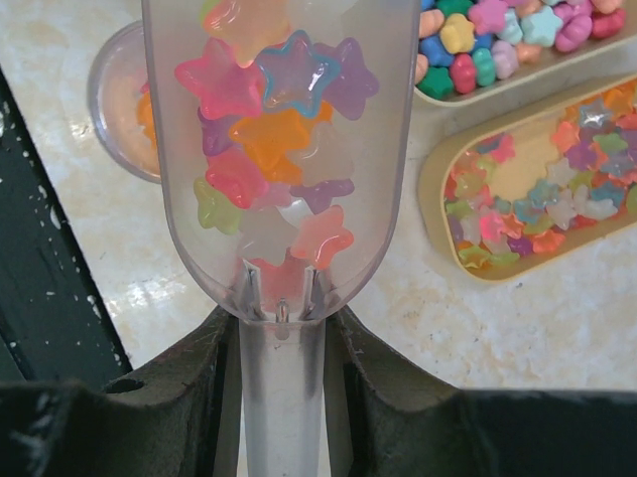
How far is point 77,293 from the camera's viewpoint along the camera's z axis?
0.926ft

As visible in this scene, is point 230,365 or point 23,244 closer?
point 230,365

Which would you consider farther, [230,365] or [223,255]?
[223,255]

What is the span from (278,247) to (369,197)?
0.028 meters

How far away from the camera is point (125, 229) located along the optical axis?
0.281m

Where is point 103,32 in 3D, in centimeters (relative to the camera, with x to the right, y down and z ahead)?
(-12.7, -12.2, 25.0)

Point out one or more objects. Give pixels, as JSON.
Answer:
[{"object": "clear scoop", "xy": [386, 177]}]

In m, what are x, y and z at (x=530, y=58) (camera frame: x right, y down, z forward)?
(0.141, -0.120, 0.295)

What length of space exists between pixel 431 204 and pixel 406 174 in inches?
1.28

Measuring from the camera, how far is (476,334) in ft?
1.187

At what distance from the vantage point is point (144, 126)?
6.55 inches

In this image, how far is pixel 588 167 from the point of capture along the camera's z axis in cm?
32.4

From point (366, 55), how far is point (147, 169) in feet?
0.329

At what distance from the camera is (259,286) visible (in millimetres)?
116

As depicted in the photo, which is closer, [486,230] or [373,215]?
[373,215]

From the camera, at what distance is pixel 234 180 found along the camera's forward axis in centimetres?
11.2

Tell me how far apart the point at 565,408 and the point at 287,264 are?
3.45 inches

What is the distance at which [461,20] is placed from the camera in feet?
0.875
